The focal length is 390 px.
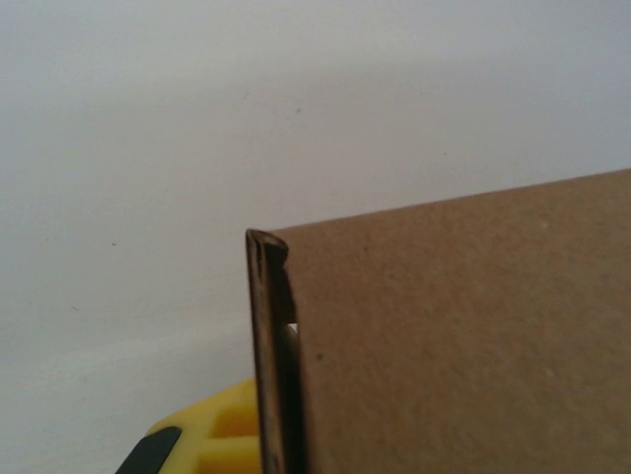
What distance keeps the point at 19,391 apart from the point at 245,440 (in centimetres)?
19.0

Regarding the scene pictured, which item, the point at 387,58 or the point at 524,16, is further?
the point at 524,16

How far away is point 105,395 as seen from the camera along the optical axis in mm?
197

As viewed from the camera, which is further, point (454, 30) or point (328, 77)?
point (454, 30)

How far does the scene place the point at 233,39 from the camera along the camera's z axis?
11.36 inches

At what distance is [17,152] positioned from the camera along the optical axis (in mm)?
224

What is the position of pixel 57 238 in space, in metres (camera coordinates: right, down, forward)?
(-0.143, 0.001, 0.215)

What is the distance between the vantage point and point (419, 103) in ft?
1.028

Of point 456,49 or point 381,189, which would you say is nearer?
point 381,189

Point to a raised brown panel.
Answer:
(463, 336)

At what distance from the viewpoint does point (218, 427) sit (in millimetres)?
65

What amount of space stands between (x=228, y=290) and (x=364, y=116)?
167 millimetres

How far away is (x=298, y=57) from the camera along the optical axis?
0.978ft

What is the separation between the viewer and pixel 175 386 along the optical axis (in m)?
0.206

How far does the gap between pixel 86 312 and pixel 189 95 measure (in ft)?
0.505

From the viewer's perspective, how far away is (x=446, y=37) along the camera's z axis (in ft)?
1.139

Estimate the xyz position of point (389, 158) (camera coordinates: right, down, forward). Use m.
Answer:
(0.058, -0.059, 0.289)

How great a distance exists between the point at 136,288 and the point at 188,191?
0.067 m
